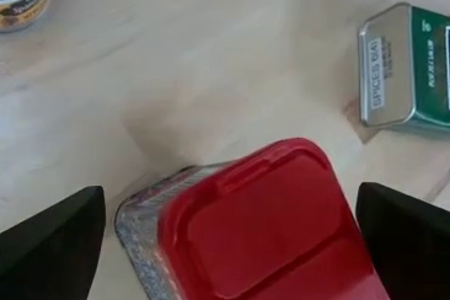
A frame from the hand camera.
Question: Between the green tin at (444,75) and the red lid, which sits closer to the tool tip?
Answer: red lid

